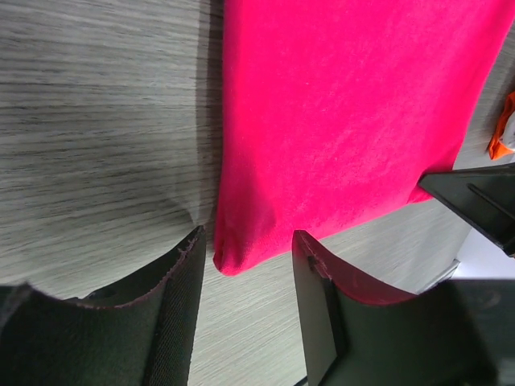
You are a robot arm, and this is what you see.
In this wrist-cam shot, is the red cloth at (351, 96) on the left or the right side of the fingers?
right
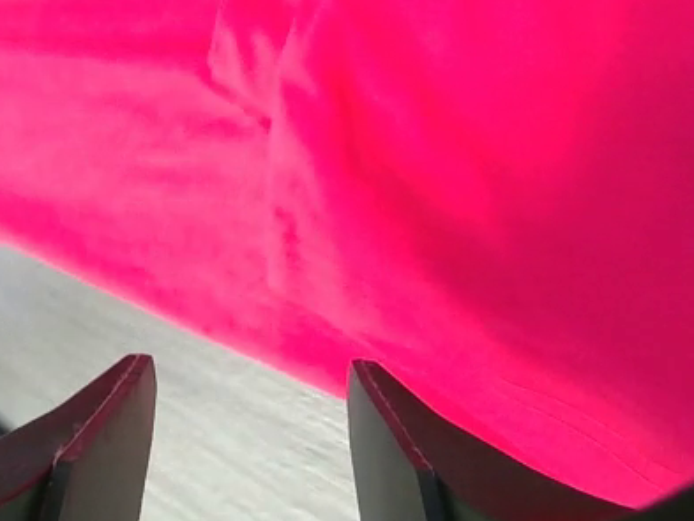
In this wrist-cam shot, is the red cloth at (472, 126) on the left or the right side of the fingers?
right
